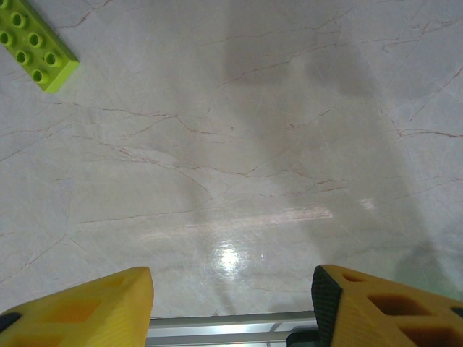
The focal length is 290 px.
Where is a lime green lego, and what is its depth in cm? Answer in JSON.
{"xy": [37, 50], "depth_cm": 19.0}
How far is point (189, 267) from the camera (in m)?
0.222
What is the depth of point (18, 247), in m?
0.248
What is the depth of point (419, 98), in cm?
16.6
